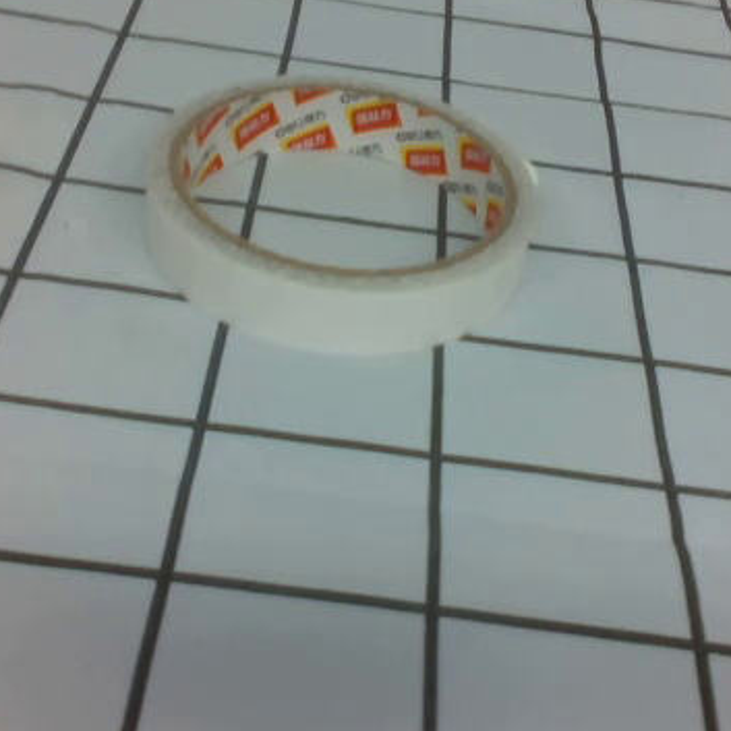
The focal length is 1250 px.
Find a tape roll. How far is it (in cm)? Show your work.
Pixel: (307, 305)
Edges: (148, 200), (532, 231)
Size in the image = √((532 - 148)² + (231 - 200)²) = 385 px
Real size ≈ 9.6 cm
Depth = focal length × real size / size in the image = 1250 × 9.6 / 385 = 31.2 cm
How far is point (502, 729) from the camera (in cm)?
22.8
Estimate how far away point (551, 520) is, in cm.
26.8
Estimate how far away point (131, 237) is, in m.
0.32
